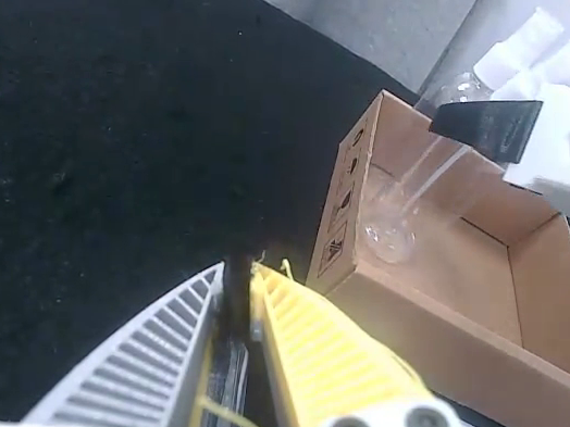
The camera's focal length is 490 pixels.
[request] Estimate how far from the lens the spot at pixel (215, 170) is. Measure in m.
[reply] It's roughly 0.287 m from the lens.
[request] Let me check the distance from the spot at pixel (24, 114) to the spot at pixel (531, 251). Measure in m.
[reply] approx 0.336 m
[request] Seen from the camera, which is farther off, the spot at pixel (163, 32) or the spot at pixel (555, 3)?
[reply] The spot at pixel (555, 3) is further.
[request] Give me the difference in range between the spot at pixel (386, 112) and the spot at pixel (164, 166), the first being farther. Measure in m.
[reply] It's 0.059 m farther away.
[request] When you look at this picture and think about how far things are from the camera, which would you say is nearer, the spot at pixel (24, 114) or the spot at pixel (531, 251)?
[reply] The closer one is the spot at pixel (24, 114).
